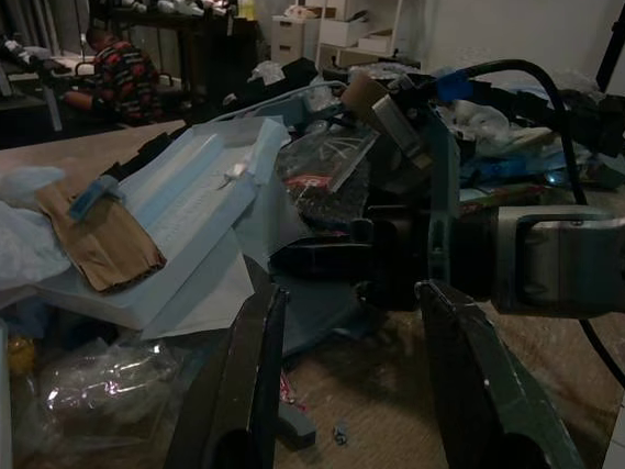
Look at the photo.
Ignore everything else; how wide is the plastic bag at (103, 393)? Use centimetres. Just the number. 6.1
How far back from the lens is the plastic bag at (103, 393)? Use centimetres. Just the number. 21.9
